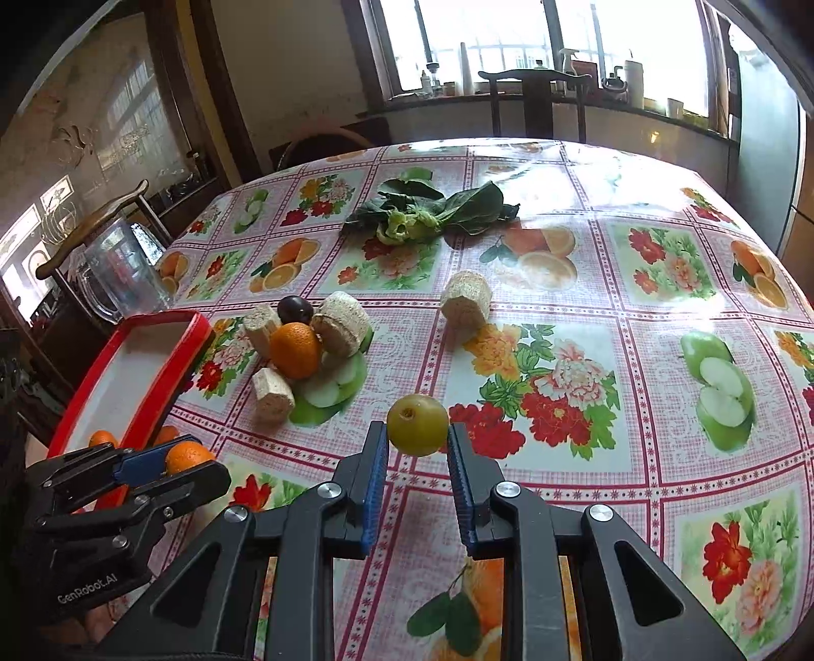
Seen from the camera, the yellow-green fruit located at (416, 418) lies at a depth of 113 mm.
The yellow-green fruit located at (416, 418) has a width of 23 mm.
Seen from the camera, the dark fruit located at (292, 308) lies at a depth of 208 mm.
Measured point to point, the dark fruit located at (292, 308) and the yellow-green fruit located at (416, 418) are 140 mm apart.
